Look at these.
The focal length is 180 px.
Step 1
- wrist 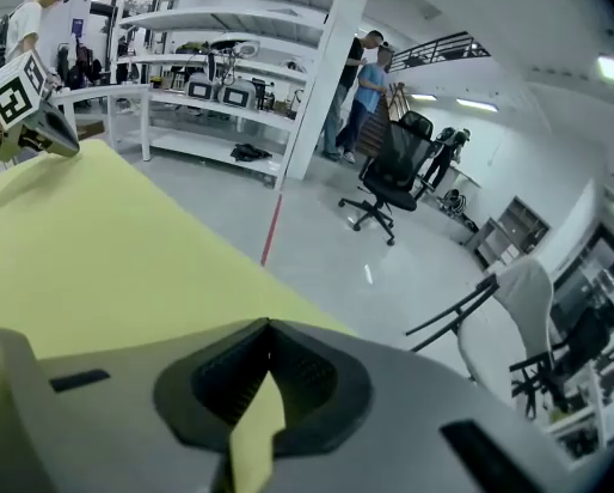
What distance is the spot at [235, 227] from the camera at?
It's roughly 111.4 centimeters from the lens.
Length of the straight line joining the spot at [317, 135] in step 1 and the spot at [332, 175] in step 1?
57.2 centimeters or so.
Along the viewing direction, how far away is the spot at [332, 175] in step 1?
That's 216.7 centimeters.
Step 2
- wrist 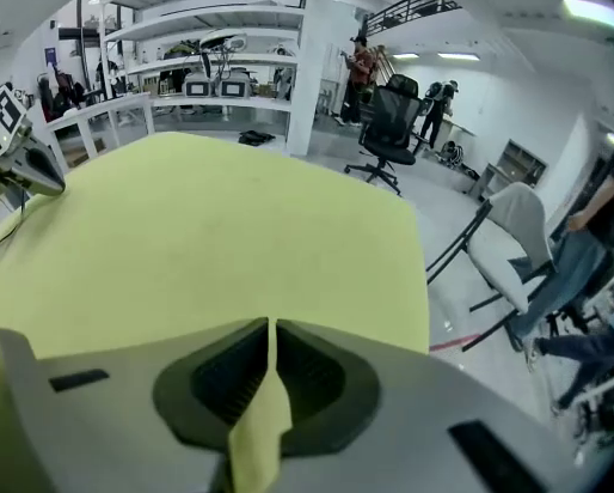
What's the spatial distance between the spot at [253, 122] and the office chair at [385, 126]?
Looks like 152.7 centimeters.
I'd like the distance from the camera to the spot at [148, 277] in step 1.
Roughly 11.0 centimeters.
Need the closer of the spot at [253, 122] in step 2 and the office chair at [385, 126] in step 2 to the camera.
The office chair at [385, 126] in step 2.
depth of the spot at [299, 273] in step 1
Estimated at 104.5 centimeters.
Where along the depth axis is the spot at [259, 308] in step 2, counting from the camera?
Estimated at 12.9 centimeters.
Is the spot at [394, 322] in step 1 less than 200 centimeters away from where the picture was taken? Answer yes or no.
Yes.
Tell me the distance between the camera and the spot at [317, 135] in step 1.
Looks like 169.9 centimeters.
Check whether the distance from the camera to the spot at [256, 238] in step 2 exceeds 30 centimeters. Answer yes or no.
No.
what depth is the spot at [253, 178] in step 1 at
Maybe 165.9 centimeters.
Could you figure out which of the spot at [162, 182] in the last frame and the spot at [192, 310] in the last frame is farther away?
Farther: the spot at [162, 182] in the last frame
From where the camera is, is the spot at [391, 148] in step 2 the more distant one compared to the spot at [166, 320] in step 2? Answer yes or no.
Yes.
